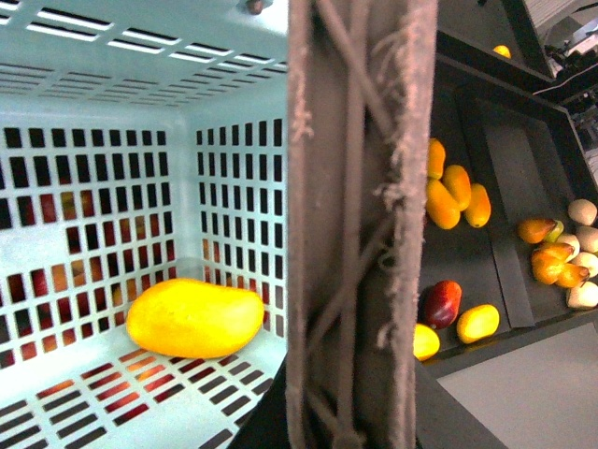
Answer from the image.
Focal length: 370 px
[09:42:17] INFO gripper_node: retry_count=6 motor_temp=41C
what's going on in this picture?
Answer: a camera looks down past a blurry dark bar at a pale perforated crate with a yellow fruit-like item in it, with dark trays of more yellow, orange and red produce to the right.
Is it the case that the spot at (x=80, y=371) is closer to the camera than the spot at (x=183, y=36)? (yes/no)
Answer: No.
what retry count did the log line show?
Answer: the retry count was 6.
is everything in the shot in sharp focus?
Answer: no, the big dark bar running down the middle is blurry.
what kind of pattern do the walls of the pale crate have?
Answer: they have a grid of small rectangular holes.
